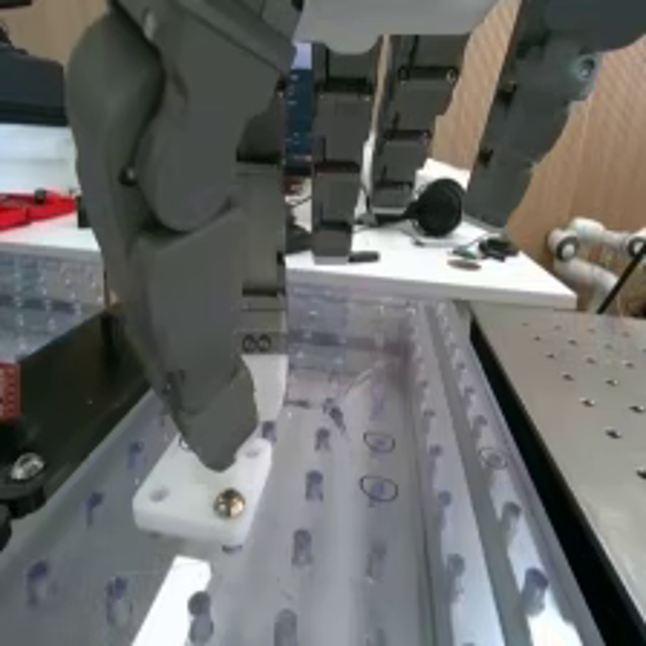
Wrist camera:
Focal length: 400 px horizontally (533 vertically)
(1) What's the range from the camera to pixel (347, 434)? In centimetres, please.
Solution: about 18 cm
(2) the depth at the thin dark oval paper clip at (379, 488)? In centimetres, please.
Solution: about 15 cm
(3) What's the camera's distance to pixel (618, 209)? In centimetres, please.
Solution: about 231 cm
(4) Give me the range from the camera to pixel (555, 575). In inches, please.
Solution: about 5 in
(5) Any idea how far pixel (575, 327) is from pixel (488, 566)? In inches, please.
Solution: about 9 in
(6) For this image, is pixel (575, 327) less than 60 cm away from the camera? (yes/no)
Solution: yes
